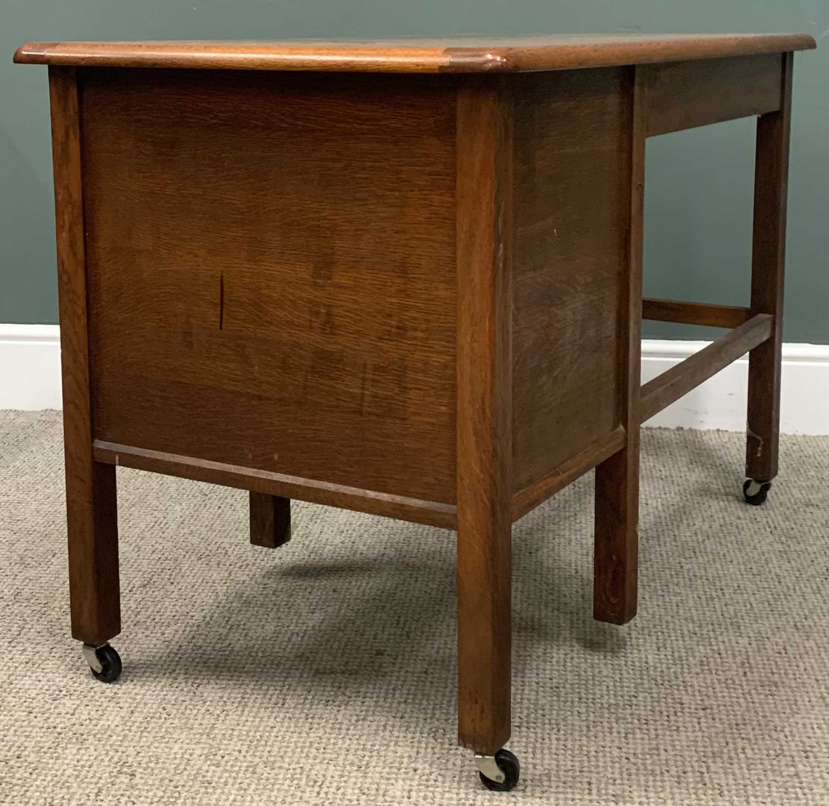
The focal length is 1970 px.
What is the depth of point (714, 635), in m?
2.613
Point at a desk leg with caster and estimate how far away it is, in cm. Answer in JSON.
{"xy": [486, 424], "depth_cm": 213.2}
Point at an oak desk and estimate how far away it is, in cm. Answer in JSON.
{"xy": [392, 290], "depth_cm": 217.0}
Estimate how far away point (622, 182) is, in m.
2.376
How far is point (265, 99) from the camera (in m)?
2.203
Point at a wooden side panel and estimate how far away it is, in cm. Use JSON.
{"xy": [274, 272], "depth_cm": 225.1}
